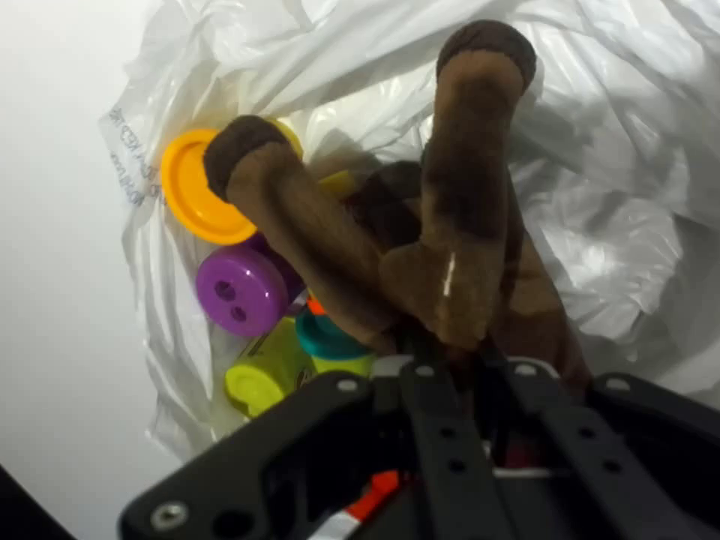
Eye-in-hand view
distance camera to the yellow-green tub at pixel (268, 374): 267mm
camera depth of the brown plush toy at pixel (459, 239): 149mm
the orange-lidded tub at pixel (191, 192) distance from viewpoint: 241mm
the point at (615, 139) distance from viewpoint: 212mm
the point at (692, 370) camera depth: 246mm
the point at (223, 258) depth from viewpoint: 246mm
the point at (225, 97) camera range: 236mm
